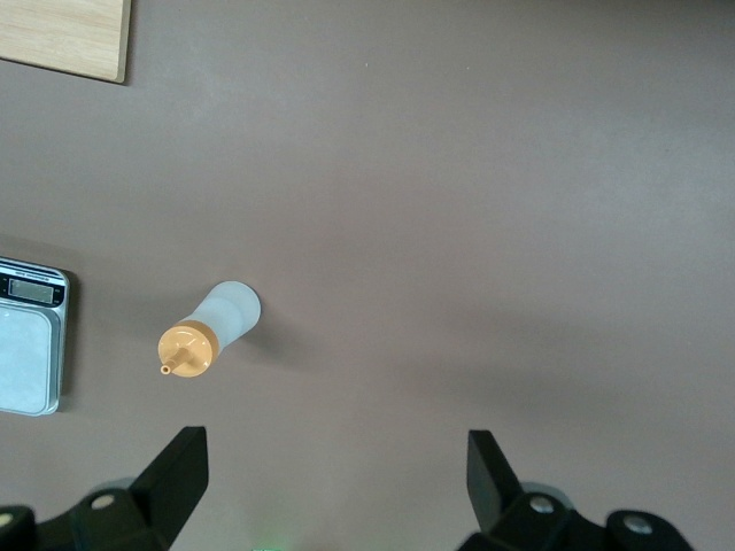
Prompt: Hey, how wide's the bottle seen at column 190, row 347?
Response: about 47 mm

